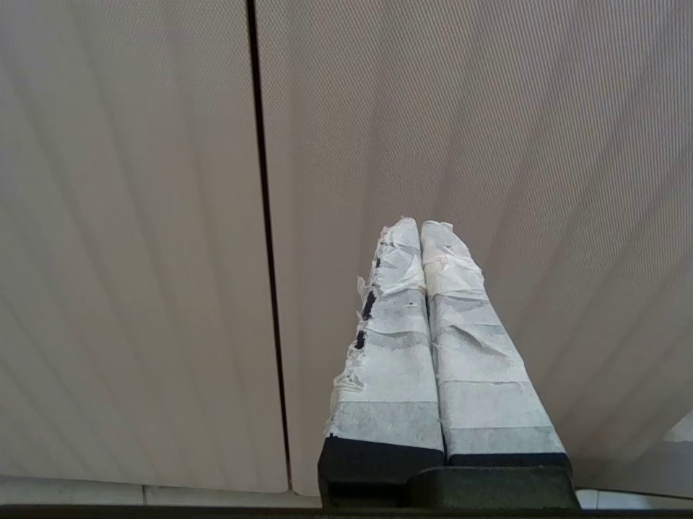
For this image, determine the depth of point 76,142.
28.3 centimetres
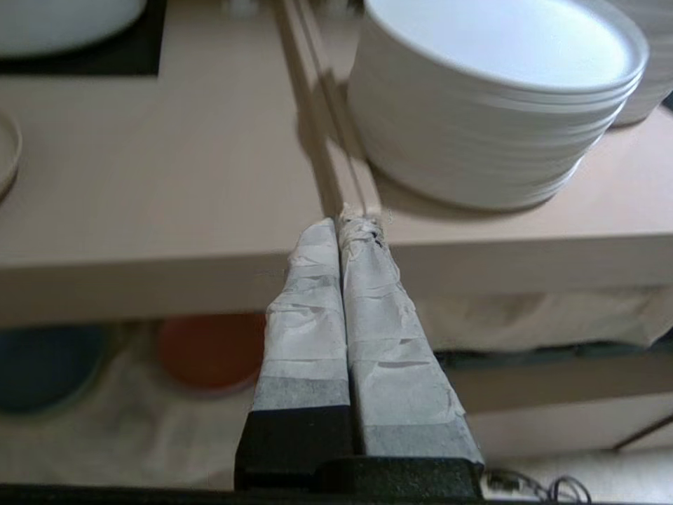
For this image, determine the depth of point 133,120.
43.8 centimetres
